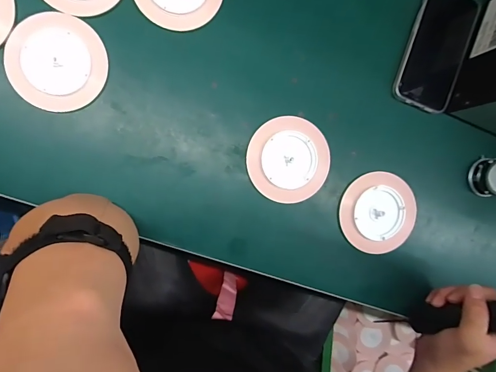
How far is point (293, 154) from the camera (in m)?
0.413
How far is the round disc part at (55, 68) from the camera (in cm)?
37.1
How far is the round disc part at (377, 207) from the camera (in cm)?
44.1
